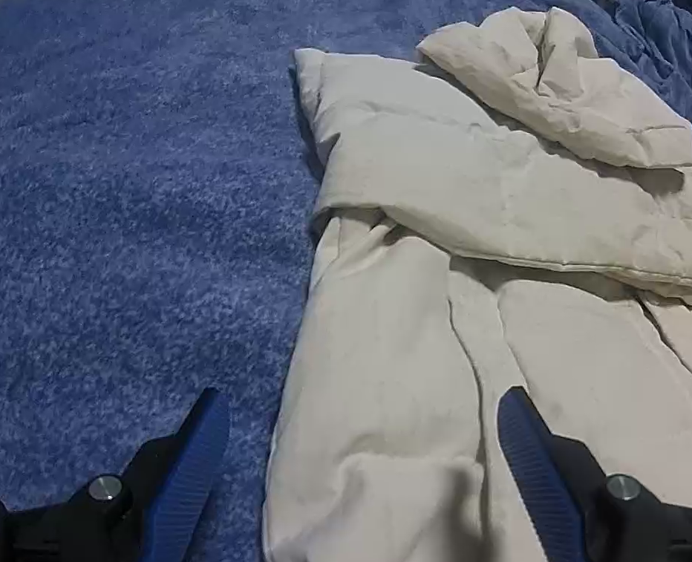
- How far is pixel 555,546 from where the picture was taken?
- 7.2cm
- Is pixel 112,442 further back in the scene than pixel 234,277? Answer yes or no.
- no
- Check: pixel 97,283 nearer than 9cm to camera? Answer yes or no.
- no
